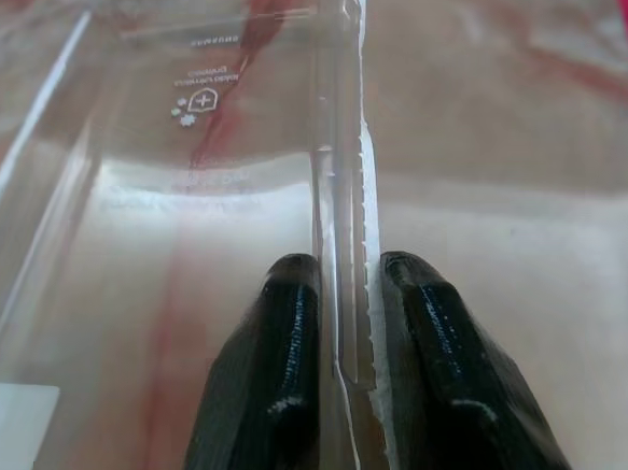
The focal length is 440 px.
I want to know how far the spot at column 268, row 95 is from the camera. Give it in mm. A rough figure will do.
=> ~149 millimeters
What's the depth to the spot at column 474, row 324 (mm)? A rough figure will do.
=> ~72 millimeters
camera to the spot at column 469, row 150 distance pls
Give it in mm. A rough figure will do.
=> ~134 millimeters
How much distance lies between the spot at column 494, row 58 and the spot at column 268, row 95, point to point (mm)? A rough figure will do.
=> ~82 millimeters
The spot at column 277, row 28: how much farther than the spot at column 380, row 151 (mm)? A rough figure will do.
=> ~35 millimeters
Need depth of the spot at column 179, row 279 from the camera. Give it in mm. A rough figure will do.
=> ~115 millimeters
